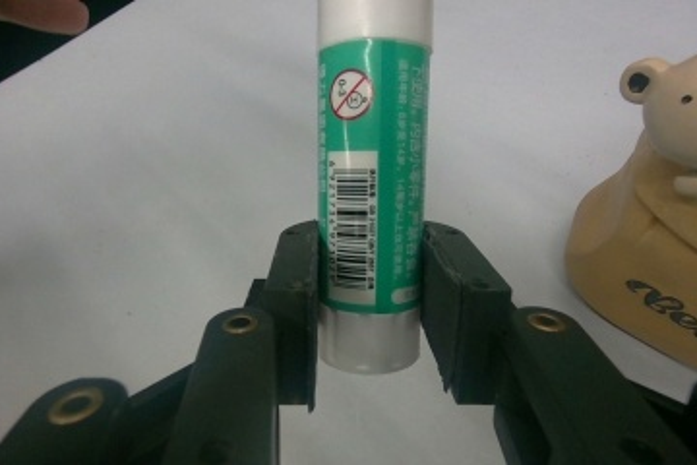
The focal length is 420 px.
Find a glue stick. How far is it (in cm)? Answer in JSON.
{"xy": [374, 31], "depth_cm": 8.1}
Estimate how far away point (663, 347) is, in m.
0.138
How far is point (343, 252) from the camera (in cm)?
8.8
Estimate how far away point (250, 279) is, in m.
0.197
